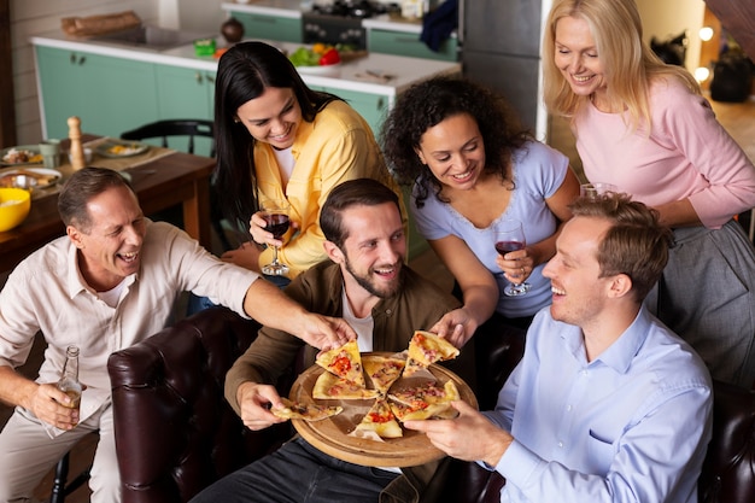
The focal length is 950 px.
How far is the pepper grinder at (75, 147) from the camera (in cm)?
419.1
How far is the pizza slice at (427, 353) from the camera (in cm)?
235.9
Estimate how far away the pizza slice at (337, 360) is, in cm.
239.6
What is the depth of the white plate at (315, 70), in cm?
540.2
